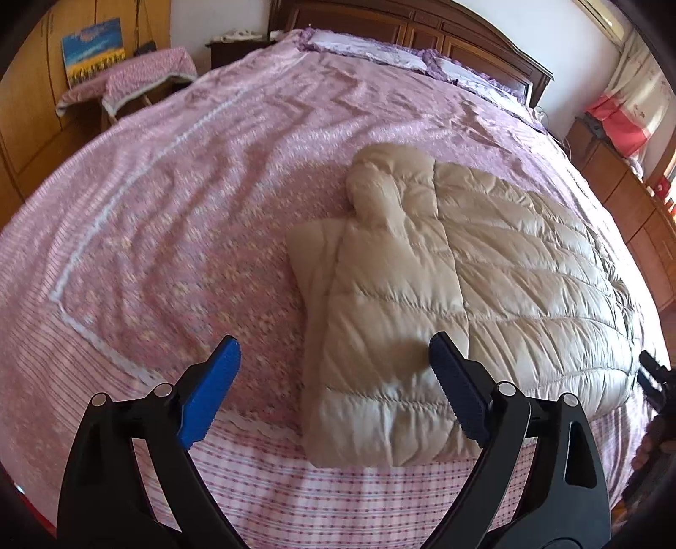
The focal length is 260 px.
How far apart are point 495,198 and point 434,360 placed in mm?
180

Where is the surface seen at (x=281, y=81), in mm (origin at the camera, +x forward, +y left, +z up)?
(549, 144, 508)

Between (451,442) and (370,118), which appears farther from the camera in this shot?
(370,118)

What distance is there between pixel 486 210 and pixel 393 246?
115 millimetres

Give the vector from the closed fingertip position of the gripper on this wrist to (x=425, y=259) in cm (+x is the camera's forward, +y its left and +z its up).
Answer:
(1.5, -5.3, 4.1)

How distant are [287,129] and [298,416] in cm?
36.7

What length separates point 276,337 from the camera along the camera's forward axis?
0.165m

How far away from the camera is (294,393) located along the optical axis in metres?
0.144

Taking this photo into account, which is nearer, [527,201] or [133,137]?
[527,201]

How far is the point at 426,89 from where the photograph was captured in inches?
28.46

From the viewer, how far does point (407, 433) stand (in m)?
0.101

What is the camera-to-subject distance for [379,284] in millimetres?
130

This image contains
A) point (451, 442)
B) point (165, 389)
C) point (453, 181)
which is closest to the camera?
point (165, 389)

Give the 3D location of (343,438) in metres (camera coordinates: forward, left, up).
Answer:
(0.100, -0.004, -0.077)

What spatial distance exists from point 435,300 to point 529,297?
3.14 inches

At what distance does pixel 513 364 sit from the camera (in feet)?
0.358

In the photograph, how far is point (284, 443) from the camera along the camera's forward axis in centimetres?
12.4

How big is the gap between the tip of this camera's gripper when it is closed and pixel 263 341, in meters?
0.058

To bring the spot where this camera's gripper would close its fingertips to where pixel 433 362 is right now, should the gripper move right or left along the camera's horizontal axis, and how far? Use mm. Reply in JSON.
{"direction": "right", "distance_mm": 45}

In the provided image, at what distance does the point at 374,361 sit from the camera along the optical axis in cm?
11.1

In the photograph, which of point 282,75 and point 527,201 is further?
point 282,75

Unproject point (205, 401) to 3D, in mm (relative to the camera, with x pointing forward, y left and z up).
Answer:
(71, 44, -45)

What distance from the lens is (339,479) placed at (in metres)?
0.114

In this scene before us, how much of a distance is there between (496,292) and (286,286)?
0.146 m

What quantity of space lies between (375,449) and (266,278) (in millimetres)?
140

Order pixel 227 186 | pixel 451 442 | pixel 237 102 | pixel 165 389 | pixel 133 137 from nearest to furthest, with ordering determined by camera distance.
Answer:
pixel 165 389 < pixel 451 442 < pixel 227 186 < pixel 133 137 < pixel 237 102

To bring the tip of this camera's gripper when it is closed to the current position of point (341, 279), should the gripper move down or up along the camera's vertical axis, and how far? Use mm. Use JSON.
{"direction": "up", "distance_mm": 30}
